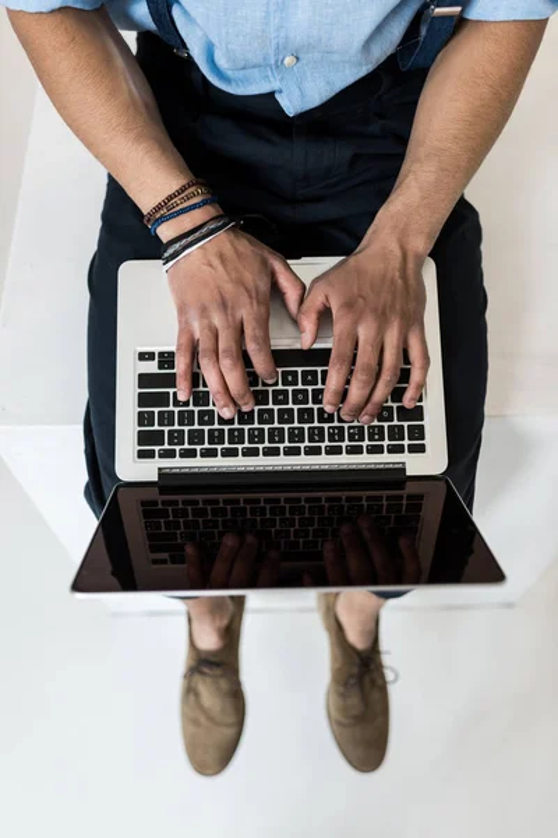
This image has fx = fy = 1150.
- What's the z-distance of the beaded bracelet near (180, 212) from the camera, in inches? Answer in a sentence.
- The beaded bracelet near (180, 212) sits 41.9 in from the camera.
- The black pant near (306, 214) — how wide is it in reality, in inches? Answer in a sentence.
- The width across the black pant near (306, 214) works out to 15.2 in.
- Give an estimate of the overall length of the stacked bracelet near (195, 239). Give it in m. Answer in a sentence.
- The overall length of the stacked bracelet near (195, 239) works out to 0.075 m.
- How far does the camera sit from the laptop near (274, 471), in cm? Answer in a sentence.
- The depth of the laptop near (274, 471) is 104.4 cm.
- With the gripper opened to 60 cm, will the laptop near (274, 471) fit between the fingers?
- yes
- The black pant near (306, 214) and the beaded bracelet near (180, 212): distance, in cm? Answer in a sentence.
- A string stretched from the black pant near (306, 214) to the beaded bracelet near (180, 212) would measure 13.8 cm.
